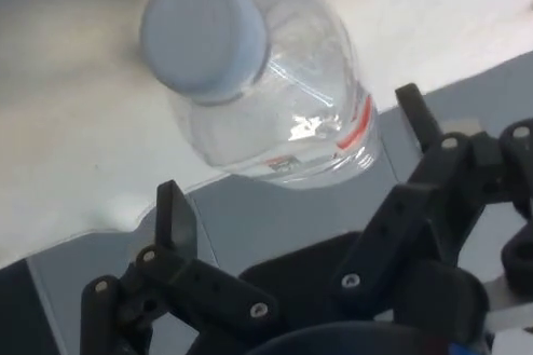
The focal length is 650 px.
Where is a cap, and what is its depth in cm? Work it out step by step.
Position in the image: (205, 30)
Edges: (155, 74), (252, 0)
Size in pixels = √((252 - 155)² + (74 - 0)²) = 122 px
Physical size ≈ 3.2 cm
Depth = focal length × physical size / size in pixels = 650 × 3.2 / 122 = 17.0 cm
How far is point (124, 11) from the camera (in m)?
0.199
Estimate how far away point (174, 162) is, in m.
0.507
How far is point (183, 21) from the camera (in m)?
0.171
